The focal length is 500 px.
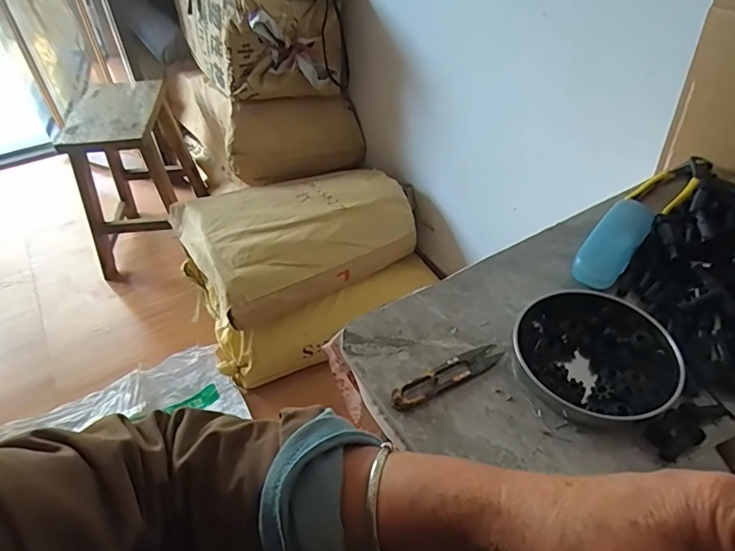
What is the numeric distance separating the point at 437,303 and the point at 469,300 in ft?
0.11

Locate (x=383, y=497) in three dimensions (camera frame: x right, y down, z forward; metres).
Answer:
(0.007, 0.103, 0.232)

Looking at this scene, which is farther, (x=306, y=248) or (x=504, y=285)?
(x=306, y=248)

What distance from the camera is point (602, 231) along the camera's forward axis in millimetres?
567

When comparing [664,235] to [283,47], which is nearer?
[664,235]

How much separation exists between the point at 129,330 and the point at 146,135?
624 millimetres

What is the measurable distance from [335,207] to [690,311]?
3.269 ft

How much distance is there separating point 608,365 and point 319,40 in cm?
130.8

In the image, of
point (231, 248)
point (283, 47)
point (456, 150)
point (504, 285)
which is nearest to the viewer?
point (504, 285)

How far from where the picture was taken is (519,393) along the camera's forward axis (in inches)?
17.63

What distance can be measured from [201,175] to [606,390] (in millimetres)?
1850

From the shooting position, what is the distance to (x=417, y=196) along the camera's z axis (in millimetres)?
1514

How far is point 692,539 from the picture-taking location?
175mm

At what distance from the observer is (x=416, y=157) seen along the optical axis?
5.877 ft

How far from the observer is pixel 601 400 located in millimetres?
431

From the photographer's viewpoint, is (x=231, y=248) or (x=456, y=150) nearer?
(x=231, y=248)

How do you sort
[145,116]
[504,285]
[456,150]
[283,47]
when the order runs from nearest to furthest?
[504,285] → [283,47] → [145,116] → [456,150]

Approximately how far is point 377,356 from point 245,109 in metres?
1.17

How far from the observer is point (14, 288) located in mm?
1836

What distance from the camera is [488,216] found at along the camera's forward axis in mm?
1798

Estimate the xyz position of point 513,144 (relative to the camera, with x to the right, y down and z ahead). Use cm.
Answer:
(51.4, -45.8, 175.4)

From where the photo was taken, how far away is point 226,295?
1.14 m

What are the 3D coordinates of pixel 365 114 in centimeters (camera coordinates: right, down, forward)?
(-0.7, -54.6, 169.5)
